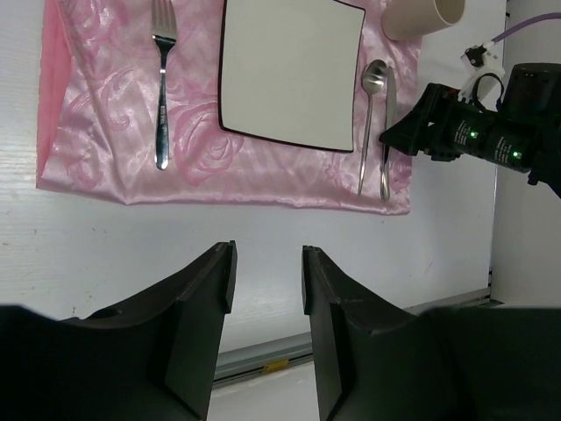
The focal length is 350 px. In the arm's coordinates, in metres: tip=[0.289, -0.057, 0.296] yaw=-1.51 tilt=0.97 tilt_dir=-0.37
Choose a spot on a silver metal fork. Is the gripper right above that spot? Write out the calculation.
Silver metal fork: at (164, 25)
Going straight down, the gripper lands at: (144, 219)
Error right in the image ~ 0.018 m
Error up in the image ~ 0.216 m
Image right, in the arm's axes = (cos(yaw), sin(yaw)) = (cos(-1.51), sin(-1.51)) = (0.061, -0.998)
Image up, in the arm's axes = (-sin(yaw), cos(yaw)) = (0.998, 0.061)
Move = error right * image right + error up * image up = 0.018 * (0.061, -0.998) + 0.216 * (0.998, 0.061) = (0.217, -0.005) m
Goal = tip + move = (0.289, -0.057) + (0.217, -0.005) = (0.506, -0.062) m
Distance to move = sqrt(0.217**2 + (-0.005)**2) = 0.217 m
Lined up (within 0.02 m)? 0.217 >= 0.02, so no
